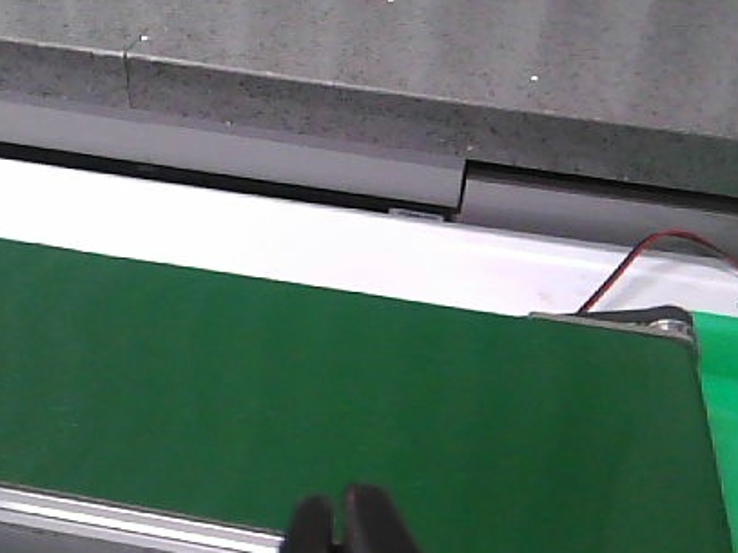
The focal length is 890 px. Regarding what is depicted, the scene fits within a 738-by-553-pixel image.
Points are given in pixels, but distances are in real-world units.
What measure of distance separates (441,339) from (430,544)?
0.116 m

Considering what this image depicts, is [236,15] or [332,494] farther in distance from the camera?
[236,15]

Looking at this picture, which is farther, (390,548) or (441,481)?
(441,481)

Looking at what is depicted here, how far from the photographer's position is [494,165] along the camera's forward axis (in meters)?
0.622

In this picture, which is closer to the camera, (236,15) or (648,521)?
(648,521)

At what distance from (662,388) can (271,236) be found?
11.20 inches

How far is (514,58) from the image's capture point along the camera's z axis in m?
0.619

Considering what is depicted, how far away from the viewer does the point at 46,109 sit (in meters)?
0.618

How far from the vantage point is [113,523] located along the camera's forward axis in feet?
1.075

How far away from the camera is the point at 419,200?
62.7cm

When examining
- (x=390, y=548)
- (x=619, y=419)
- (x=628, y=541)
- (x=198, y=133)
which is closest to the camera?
(x=390, y=548)

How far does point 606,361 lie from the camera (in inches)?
16.12

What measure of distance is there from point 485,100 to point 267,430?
0.287 metres

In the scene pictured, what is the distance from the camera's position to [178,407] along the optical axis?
0.368 metres

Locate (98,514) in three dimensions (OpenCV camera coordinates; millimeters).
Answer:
(-101, 89, 327)

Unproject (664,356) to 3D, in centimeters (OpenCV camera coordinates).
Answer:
(13.5, 3.7, 41.5)

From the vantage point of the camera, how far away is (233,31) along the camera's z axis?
2.035 feet

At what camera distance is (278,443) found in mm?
357

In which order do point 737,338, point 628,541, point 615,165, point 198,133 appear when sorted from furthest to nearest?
point 198,133, point 615,165, point 737,338, point 628,541

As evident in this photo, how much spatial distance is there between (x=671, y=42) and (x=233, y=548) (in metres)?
0.506

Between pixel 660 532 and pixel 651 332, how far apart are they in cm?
11.8

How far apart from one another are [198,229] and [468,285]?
182mm

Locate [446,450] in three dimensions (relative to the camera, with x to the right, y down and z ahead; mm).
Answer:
(32, 70, 360)
